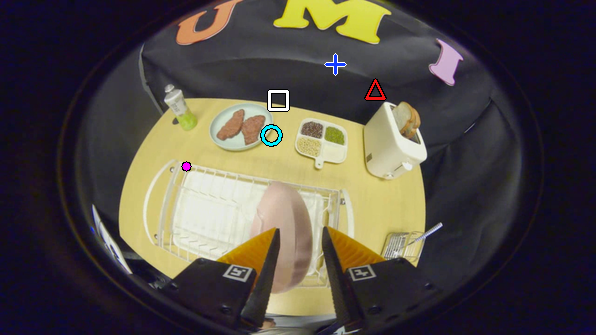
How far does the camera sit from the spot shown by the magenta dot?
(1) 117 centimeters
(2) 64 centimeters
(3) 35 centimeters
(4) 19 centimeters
(3)

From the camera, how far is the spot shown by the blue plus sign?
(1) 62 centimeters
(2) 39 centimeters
(2)

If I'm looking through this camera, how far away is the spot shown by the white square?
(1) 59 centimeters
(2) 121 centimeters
(1)

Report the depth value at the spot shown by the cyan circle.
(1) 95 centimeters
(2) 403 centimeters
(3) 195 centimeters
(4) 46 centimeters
(4)

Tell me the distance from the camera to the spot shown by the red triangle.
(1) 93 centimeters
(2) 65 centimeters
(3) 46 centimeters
(3)

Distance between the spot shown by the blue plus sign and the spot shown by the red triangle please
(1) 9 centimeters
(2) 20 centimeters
(2)

